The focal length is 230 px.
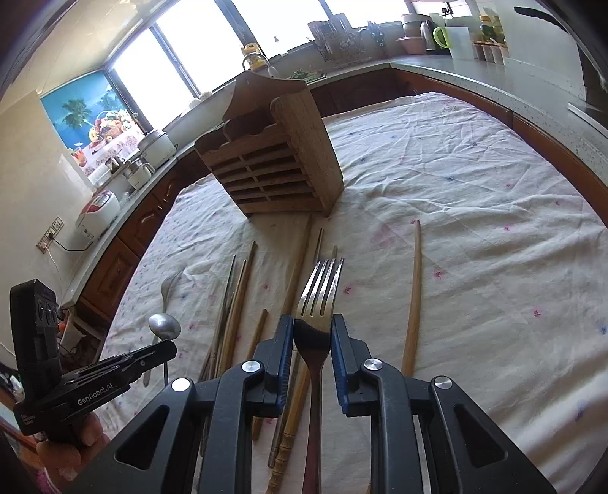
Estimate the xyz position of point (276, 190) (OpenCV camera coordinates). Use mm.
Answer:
(-37, -81, 257)

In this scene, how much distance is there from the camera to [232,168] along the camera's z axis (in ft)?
0.833

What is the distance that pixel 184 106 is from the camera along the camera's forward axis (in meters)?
1.593

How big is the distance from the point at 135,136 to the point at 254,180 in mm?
2338

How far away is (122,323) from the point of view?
1.036ft

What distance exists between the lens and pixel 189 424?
0.053 metres

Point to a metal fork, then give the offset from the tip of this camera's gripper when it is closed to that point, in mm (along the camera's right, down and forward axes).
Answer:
(321, 289), offset (6, -20, 5)

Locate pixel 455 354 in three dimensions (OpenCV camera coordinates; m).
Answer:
(0.092, 0.059, 0.118)

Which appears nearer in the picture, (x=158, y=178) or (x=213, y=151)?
(x=213, y=151)

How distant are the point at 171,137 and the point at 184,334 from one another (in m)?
2.195

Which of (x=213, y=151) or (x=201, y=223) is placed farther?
(x=201, y=223)

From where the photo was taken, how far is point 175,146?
5.616 ft

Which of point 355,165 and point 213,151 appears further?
point 355,165

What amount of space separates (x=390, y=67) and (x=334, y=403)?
4.279ft

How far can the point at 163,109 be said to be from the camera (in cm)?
158.0

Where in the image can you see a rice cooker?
[99, 213]

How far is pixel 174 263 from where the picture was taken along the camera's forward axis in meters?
0.345

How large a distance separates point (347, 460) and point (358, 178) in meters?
0.290

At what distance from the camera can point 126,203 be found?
113.6cm
